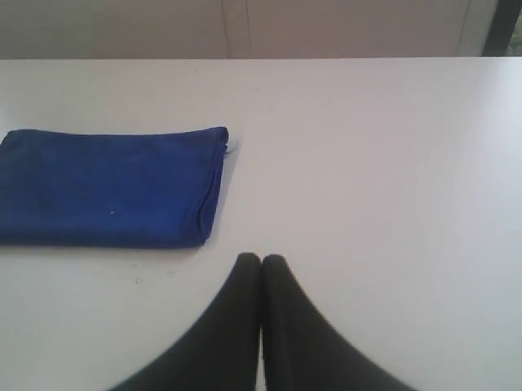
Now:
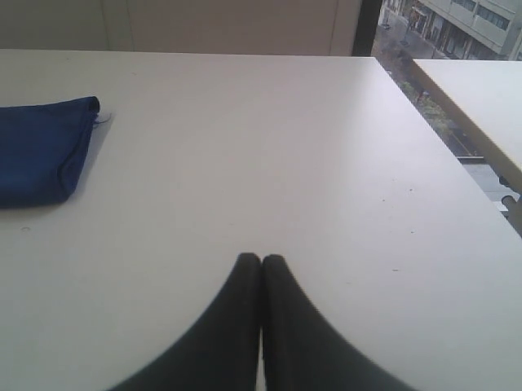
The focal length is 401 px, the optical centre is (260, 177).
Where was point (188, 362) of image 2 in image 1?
on the gripper
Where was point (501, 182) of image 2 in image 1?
out of view
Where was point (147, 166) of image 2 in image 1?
[274, 207]
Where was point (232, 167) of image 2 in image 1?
[361, 212]
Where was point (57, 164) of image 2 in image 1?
[195, 206]
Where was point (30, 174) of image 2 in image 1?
[173, 217]
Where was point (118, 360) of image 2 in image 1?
out of view
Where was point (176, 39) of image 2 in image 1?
[292, 28]
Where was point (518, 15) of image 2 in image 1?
out of view
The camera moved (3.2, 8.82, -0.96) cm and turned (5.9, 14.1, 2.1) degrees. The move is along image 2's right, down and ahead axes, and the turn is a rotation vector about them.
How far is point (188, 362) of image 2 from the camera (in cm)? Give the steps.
In image 1: it moves with the camera, so can't triangulate
Depth by eye ≈ 6.5 cm
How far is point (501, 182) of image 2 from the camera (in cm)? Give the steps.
In image 1: out of view, so can't triangulate
Depth by eye ≈ 49.0 cm
